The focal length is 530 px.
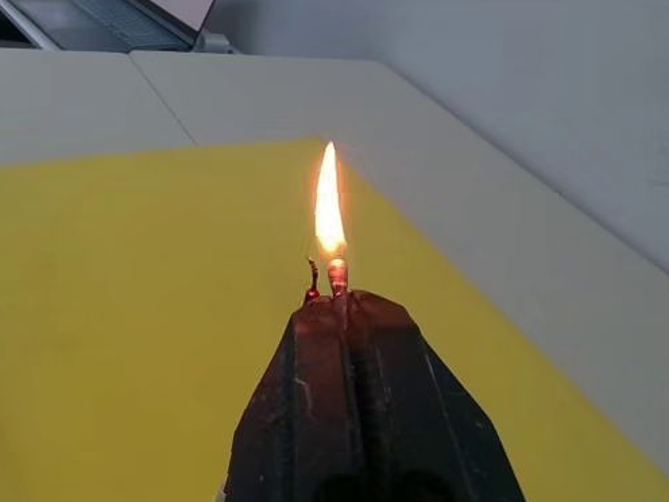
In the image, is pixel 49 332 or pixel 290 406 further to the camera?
pixel 49 332

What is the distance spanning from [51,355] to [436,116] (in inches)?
21.89

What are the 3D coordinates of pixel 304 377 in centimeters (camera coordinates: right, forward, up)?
(-0.4, 7.0, -1.7)

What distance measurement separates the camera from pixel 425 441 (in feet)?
0.206

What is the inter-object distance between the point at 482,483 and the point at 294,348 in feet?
0.098

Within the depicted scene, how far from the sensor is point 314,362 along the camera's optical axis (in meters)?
0.072

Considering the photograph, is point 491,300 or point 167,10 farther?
point 167,10

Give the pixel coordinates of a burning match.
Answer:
[339, 274]

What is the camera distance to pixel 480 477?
6.1cm

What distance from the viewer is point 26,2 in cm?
88.9

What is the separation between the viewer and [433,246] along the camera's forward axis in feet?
1.351

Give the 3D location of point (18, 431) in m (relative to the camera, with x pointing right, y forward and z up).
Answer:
(-0.130, 0.204, -0.074)

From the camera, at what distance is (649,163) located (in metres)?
0.540

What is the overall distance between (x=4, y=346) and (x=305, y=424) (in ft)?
0.742

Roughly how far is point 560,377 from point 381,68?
0.550 meters

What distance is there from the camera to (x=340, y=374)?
70 mm

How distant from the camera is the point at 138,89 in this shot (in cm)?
49.1

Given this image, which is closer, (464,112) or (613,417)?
(613,417)
